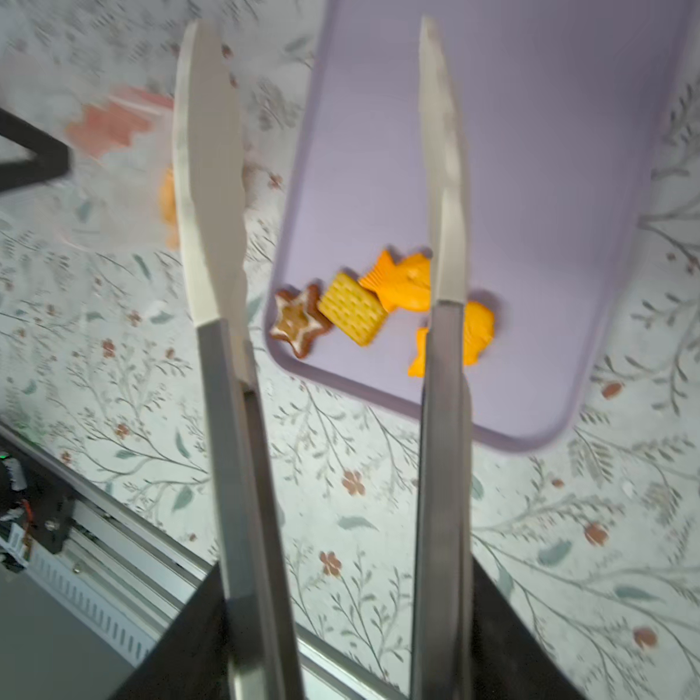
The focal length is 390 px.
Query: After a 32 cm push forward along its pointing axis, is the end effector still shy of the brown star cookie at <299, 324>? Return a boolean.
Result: false
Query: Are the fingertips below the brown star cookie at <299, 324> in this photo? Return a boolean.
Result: True.
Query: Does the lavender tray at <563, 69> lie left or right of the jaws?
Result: With the gripper as reference, the lavender tray at <563, 69> sits to the right.
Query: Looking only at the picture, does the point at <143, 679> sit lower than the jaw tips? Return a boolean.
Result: True.
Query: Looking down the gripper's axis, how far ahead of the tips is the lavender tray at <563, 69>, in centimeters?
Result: Moving straight along its axis, the tool tip reaches the level of the lavender tray at <563, 69> after 21.9 cm.
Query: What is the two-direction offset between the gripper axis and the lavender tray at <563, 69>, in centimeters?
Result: The sideways and vertical offset from the gripper's axis to the lavender tray at <563, 69> is 12.8 cm to the right and 12.1 cm up.
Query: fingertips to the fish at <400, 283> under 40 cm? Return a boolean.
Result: true
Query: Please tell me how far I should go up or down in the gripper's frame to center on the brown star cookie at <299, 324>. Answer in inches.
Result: The up/down offset of the brown star cookie at <299, 324> from the tool axis, in the gripper's own frame, is 1.1 in down.
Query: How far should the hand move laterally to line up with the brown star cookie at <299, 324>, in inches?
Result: The side-to-side move that centers the gripper on the brown star cookie at <299, 324> is 1.5 in to the left.
